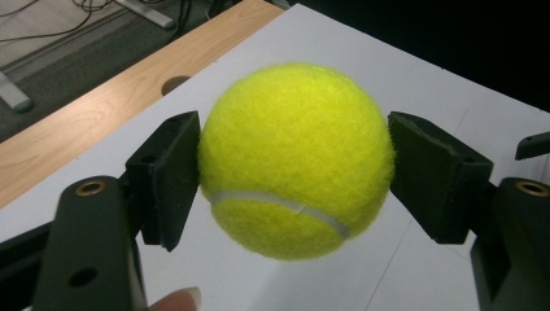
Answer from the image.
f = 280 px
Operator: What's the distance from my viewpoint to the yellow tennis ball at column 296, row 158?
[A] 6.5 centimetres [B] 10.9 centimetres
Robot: [A] 6.5 centimetres
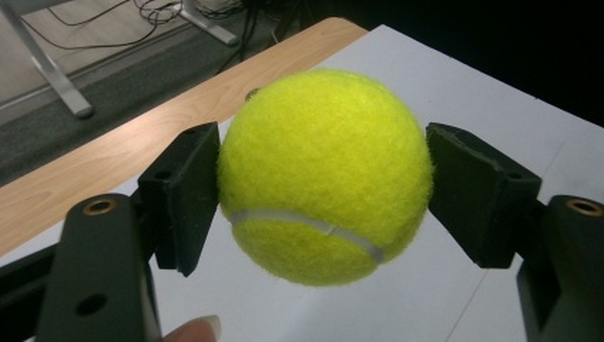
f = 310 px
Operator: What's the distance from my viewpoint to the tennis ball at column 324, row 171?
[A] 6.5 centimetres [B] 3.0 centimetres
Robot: [A] 6.5 centimetres
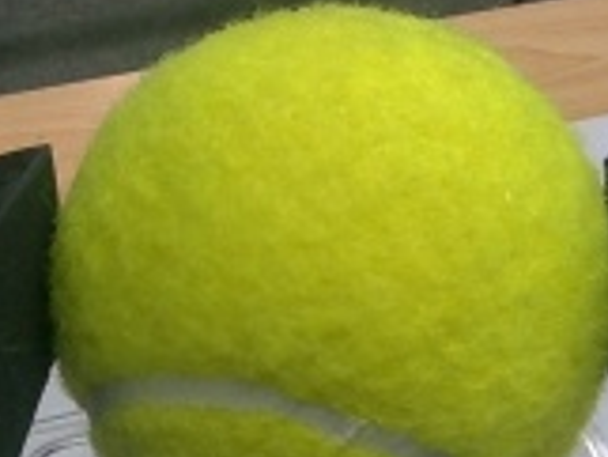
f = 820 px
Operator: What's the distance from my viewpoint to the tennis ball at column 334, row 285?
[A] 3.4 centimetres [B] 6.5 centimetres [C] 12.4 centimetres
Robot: [B] 6.5 centimetres
